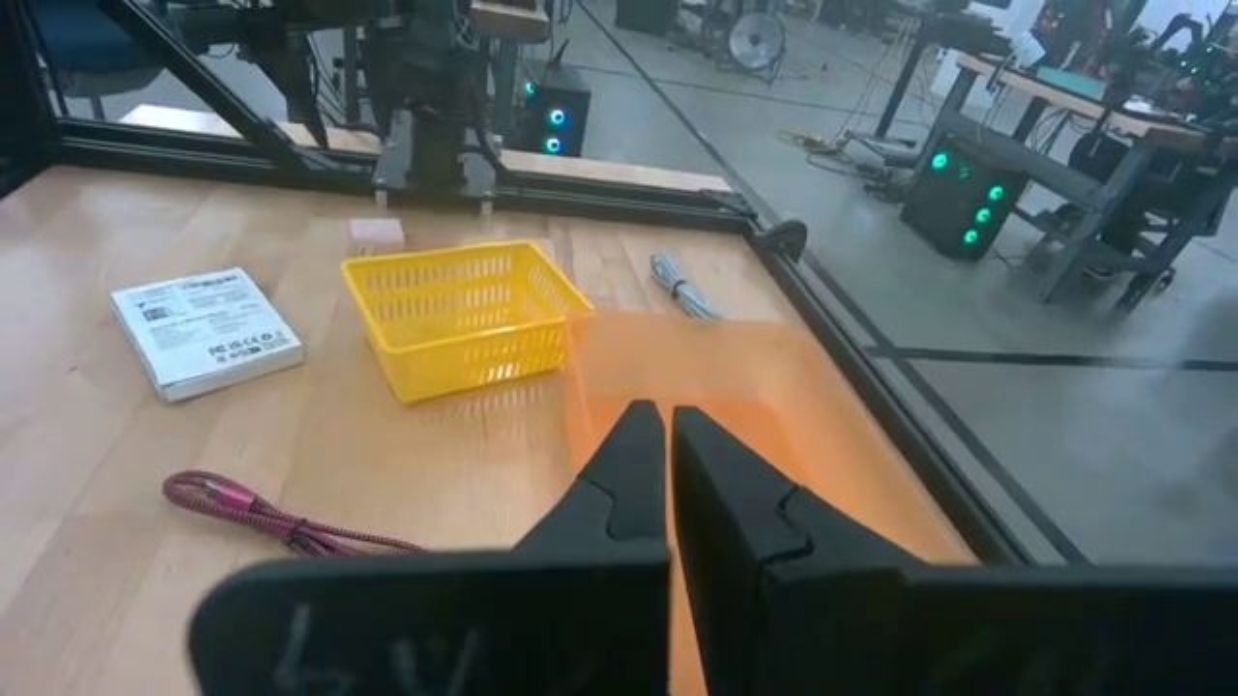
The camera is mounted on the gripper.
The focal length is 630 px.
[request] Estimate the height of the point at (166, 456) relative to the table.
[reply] Its height is 0 cm.
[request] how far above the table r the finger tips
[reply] The tips are 22 cm up.
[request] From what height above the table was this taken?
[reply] It's 30 cm up.
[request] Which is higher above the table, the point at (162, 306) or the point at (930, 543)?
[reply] The point at (930, 543) is higher.
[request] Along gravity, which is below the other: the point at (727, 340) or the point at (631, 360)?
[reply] It's the point at (631, 360).
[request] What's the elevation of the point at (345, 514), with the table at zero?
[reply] It's 0 cm up.
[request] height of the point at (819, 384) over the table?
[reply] It's 4 cm up.
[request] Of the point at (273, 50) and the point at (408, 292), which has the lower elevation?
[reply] The point at (408, 292) is lower.
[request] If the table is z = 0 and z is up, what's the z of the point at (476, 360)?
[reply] It's 3 cm up.
